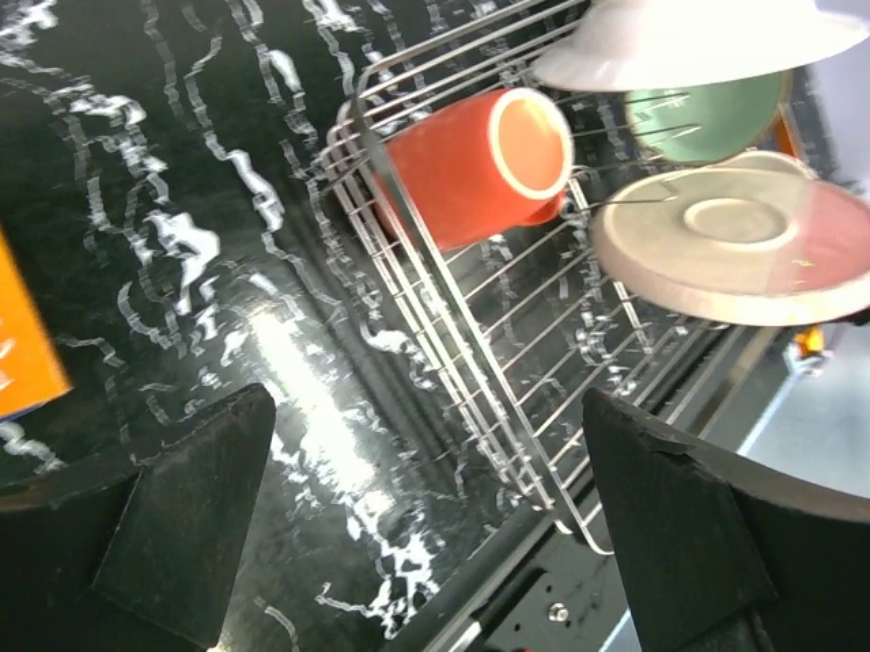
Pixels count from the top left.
[request] Suppose the white plate at (630, 44) and a cup placed at the exact middle of the image trade positions. Which way does the white plate at (630, 44) travel, left or right?
[reply] Left
[request] Suppose a robot must pull the pale green bowl at (721, 118), not push it, so it ends up further off-centre in the image. Which side of the pale green bowl at (721, 118) should the gripper hold, left or right?
[reply] Right
[request] Which vertical edge of the frame is not the closest one to the pale green bowl at (721, 118), right or left?
[reply] Left
